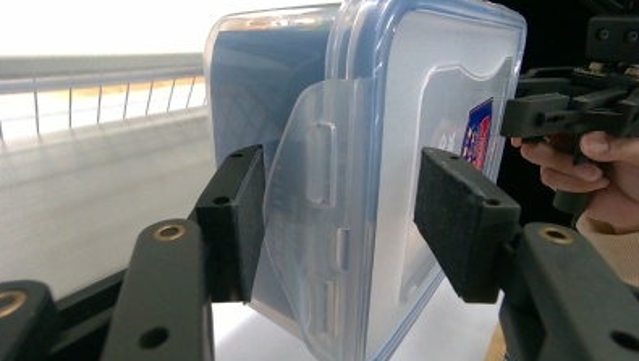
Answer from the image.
Q1. the depth at the point at x=101, y=175? Round it.
A1. 12 inches

Q2. How far away does the point at x=592, y=54 sit from the point where this was shot? Round it.
A2. 11 inches

Q3. How far into the scene is the point at x=63, y=162, counting from the camera? Round it.
A3. 12 inches

Q4. am i right that the point at x=567, y=89 is further from camera than the point at x=267, y=162
True or false?
A4. True

